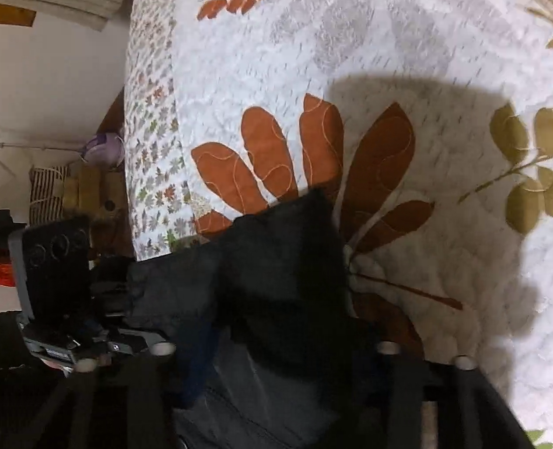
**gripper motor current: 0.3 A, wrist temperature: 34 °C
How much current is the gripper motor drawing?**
The gripper motor is drawing 0.3 A.

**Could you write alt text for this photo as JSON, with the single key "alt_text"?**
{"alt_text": "A robot gripper's view of crumpled black fabric on a pale quilted cover with leaf patterns"}

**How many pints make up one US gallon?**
There are 8 pints in one US gallon.

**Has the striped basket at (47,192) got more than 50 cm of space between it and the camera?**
Yes.

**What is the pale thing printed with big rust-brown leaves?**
It is a quilted bed cover or similar quilted fabric.

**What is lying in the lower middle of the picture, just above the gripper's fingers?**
A crumpled black cloth garment

